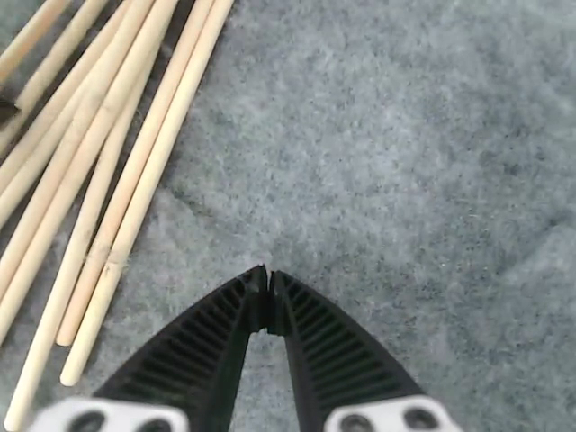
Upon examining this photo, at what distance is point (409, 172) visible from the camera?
147 millimetres

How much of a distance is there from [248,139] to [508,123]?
3.76 inches

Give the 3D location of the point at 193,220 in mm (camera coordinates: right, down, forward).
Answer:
(-36, 1, 142)

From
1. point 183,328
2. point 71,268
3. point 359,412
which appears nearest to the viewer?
point 359,412

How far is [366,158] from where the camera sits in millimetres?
147

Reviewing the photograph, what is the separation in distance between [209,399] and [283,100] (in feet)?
0.341

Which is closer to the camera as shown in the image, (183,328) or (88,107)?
(183,328)

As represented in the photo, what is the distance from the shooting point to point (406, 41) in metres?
0.150

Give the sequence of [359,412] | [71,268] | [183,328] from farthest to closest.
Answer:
[71,268]
[183,328]
[359,412]

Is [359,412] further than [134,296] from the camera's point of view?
No

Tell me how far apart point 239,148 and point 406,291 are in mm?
78

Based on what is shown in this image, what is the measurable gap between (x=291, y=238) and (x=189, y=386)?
2.73 inches

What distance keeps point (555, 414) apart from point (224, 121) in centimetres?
15.5

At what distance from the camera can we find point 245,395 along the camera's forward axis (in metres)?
0.137

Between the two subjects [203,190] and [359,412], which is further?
[203,190]

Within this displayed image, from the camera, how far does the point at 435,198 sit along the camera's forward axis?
0.147 m

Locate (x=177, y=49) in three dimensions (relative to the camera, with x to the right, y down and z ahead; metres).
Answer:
(-0.042, -0.058, 0.142)

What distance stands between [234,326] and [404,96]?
0.102 m

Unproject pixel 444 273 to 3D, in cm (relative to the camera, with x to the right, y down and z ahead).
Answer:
(5.2, 2.0, 14.4)

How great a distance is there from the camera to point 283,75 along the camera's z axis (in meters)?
0.147

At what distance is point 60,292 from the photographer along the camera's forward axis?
13.3 cm

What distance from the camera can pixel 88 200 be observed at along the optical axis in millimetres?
136

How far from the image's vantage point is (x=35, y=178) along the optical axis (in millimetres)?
137
